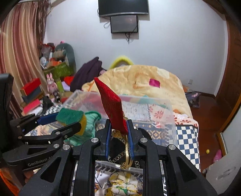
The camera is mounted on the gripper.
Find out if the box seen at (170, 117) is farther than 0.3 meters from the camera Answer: no
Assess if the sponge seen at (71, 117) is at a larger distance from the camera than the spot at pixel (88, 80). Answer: no
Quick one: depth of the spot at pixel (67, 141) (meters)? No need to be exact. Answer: Close to 0.18 meters.
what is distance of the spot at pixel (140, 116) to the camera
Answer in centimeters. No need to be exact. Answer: 24 centimeters from the camera.
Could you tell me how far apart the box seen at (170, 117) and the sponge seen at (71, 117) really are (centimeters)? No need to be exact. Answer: Approximately 19 centimeters.
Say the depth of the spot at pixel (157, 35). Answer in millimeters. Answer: Roughly 1042 millimeters from the viewpoint.
